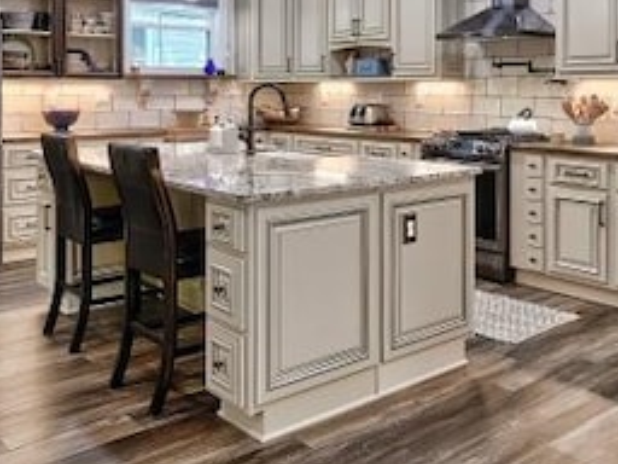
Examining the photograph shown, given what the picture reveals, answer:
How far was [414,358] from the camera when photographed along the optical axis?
3.37m

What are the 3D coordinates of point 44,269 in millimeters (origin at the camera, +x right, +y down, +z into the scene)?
(-1566, 200, 4807)

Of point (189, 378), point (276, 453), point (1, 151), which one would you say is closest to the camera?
point (276, 453)

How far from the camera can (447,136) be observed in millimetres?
5278

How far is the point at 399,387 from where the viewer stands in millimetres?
3326

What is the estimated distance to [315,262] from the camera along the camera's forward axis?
2.91 m

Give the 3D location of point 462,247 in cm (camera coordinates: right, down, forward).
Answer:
(69, 6, 343)

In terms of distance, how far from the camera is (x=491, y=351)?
3.74 m

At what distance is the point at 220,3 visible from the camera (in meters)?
7.02

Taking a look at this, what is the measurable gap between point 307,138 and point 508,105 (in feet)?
5.77

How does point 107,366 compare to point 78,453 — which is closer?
point 78,453

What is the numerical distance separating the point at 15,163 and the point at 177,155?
87.0 inches

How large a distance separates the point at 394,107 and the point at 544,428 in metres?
4.07

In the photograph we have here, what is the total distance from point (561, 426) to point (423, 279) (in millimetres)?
780

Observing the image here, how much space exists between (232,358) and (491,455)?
0.97 m

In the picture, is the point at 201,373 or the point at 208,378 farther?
the point at 201,373

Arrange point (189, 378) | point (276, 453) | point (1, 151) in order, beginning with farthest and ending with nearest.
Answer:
point (1, 151) > point (189, 378) > point (276, 453)

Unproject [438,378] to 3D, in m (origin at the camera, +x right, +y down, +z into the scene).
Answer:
(0.57, 0.62, 3.43)

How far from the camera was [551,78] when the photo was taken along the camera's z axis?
520 centimetres

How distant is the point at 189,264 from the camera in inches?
126

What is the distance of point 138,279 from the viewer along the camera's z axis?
3.48 meters

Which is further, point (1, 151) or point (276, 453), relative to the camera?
point (1, 151)

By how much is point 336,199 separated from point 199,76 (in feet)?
14.4
